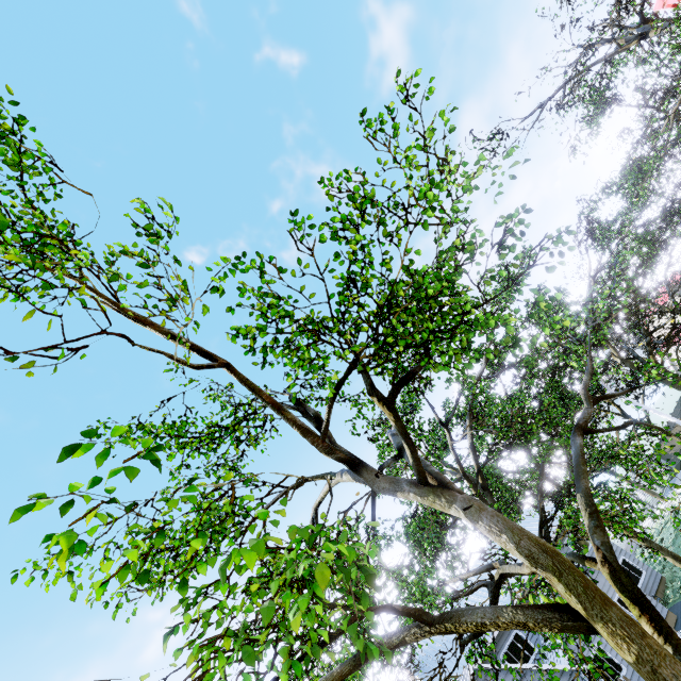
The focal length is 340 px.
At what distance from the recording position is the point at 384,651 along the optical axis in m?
2.55

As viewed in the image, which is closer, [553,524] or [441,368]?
[441,368]

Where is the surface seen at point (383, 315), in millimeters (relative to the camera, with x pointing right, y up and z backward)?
(791, 459, -6250)

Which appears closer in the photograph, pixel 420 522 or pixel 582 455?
pixel 582 455

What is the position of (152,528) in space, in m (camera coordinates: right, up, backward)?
(-1.52, -1.52, -2.75)

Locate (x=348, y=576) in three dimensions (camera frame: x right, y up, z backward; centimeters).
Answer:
(4, -125, -180)

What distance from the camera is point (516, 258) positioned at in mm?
5355

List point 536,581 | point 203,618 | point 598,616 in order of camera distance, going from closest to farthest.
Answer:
point 203,618 → point 598,616 → point 536,581

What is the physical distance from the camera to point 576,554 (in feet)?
16.9

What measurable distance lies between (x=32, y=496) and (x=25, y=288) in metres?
5.85

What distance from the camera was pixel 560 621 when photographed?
4.16 metres

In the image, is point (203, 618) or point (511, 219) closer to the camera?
point (203, 618)

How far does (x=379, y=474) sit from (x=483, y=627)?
257 centimetres

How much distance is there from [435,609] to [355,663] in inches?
189

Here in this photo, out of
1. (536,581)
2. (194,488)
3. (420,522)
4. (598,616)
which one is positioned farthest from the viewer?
(420,522)

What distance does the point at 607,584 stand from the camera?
20125 mm

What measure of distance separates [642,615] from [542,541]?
119 centimetres

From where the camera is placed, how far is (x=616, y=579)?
14.4ft

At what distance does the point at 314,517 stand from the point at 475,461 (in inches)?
331

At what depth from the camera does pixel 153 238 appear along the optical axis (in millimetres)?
3863

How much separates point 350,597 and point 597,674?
695 cm

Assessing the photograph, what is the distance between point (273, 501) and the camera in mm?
8242

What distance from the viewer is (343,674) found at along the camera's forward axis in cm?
528
